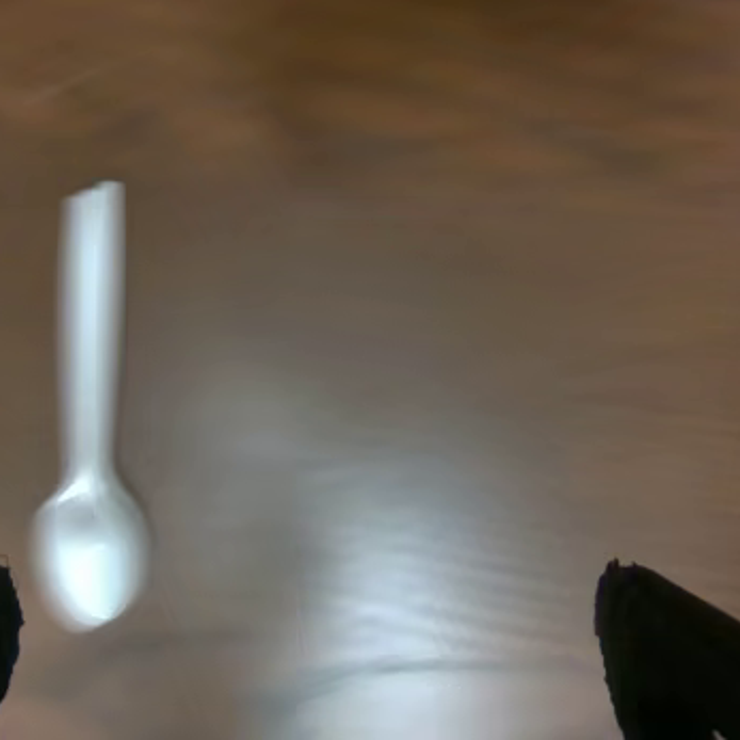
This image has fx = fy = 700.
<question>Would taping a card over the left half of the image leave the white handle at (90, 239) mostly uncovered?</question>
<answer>no</answer>
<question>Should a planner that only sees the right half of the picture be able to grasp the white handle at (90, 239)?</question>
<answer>no</answer>
